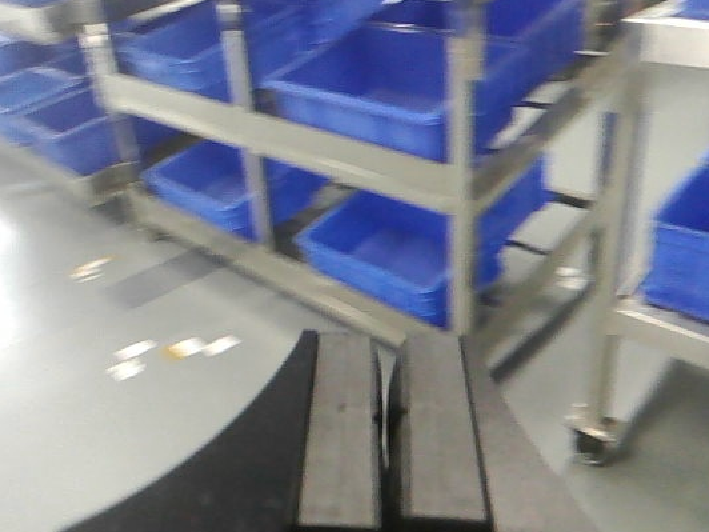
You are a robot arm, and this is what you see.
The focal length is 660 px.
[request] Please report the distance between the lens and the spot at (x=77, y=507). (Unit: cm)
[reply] 130.0 cm.
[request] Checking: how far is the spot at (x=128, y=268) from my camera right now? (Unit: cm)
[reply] 210.1 cm.
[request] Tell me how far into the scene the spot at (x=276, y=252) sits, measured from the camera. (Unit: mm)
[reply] 1784 mm.
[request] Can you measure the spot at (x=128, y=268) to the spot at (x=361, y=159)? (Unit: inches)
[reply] 41.0 in.
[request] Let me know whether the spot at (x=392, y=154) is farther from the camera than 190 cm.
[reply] No.
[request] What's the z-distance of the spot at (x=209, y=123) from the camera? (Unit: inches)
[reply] 68.7 in.
